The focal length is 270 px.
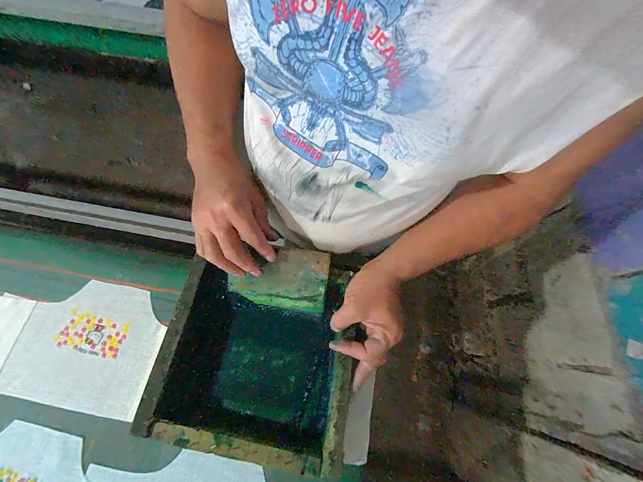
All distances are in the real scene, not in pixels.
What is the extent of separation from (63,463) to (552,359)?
1074 millimetres

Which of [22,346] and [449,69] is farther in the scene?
[22,346]

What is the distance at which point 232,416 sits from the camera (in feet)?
1.123

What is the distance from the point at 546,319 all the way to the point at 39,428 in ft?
3.684

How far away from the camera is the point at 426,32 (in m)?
0.190

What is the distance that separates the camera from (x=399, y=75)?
0.215m

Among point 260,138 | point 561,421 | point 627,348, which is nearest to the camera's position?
point 260,138

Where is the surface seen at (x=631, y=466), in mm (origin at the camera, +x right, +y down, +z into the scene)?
(642, 466, 563)

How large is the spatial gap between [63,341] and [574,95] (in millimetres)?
647

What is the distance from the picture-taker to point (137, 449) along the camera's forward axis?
1.151 feet

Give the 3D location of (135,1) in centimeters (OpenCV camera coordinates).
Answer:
(-57.5, -73.9, 83.9)

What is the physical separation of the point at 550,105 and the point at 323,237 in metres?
0.264

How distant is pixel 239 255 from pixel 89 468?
33.1 cm

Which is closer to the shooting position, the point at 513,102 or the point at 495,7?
the point at 495,7

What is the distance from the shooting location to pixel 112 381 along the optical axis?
14.94 inches

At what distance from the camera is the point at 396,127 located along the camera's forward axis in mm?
248

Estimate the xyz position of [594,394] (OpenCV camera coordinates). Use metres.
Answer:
(0.697, 0.391, 0.694)

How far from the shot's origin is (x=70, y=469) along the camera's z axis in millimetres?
344

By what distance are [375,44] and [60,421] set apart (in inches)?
22.63

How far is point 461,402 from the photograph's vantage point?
1086 mm

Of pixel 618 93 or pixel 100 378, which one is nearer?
pixel 618 93

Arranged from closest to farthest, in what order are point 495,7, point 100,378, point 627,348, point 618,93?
1. point 495,7
2. point 618,93
3. point 100,378
4. point 627,348

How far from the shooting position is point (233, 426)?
13.18 inches
